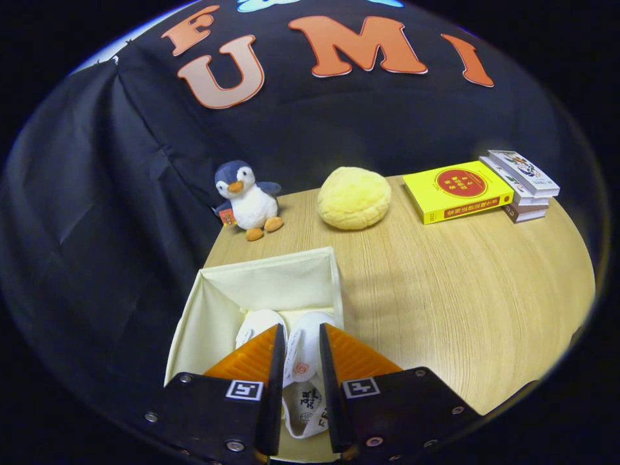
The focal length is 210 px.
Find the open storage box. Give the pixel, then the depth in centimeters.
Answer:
[214, 303], 26.4 centimeters

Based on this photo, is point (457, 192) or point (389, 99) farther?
point (389, 99)

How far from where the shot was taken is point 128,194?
1.953 feet

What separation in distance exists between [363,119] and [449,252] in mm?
488

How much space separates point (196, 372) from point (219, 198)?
85.0cm

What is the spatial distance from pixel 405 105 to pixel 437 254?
0.497 m

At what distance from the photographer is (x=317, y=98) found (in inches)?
20.20

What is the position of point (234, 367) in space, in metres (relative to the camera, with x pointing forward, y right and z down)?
(0.084, -0.039, 0.080)

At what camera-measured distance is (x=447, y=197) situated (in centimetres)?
40.5

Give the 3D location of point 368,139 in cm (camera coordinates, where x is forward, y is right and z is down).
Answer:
(59.1, 18.6, -33.4)

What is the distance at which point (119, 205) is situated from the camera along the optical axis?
0.555m

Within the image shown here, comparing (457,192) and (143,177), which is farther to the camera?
(143,177)

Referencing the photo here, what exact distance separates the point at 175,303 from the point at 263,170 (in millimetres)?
768

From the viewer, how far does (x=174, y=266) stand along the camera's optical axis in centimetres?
82.1

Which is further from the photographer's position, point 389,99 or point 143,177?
point 143,177

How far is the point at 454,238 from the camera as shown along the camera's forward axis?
374 mm

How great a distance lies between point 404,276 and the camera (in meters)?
0.355

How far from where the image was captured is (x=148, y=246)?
703 millimetres
